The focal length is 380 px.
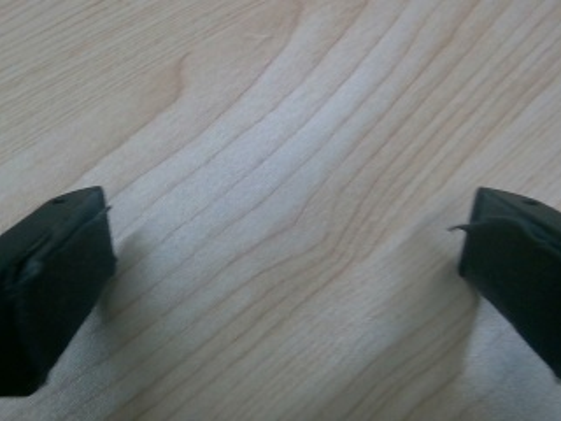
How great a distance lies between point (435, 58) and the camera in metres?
0.127

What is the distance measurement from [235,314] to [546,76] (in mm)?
123

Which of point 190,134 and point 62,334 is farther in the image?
point 190,134

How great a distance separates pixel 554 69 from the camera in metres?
0.128

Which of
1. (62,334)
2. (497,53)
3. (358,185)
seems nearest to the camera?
(62,334)

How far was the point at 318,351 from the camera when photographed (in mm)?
89

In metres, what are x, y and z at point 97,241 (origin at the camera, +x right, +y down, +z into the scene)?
(-0.039, 0.007, 0.078)

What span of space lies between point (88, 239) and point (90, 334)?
0.028 meters

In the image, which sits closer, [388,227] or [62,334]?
[62,334]

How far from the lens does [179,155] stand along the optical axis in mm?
107

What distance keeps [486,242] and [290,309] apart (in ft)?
0.149

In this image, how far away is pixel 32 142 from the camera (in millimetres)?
106

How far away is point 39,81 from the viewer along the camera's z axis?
11.5 cm

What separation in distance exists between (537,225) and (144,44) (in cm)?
12.0

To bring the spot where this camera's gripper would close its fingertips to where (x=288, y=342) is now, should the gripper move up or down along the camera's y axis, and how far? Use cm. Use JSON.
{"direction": "down", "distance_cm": 2.5}

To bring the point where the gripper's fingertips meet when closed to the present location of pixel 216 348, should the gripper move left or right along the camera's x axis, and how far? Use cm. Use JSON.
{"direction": "left", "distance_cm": 1.8}

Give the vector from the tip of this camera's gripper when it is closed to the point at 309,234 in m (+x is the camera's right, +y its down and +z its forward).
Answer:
(0.004, 0.000, -0.013)

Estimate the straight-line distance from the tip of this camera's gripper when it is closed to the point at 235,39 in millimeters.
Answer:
67

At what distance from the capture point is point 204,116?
0.113 meters

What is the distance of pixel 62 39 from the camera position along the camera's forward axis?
12.2 centimetres

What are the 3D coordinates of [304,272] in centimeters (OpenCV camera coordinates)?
(0.6, 1.6, 9.6)

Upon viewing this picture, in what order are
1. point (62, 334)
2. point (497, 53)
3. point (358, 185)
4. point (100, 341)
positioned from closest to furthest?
point (62, 334) < point (100, 341) < point (358, 185) < point (497, 53)

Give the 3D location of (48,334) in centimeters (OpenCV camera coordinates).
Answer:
(-3.9, 2.1, 6.0)

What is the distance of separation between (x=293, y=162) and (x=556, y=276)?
6.5 cm

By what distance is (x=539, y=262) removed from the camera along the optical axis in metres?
0.069

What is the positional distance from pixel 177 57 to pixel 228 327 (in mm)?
87
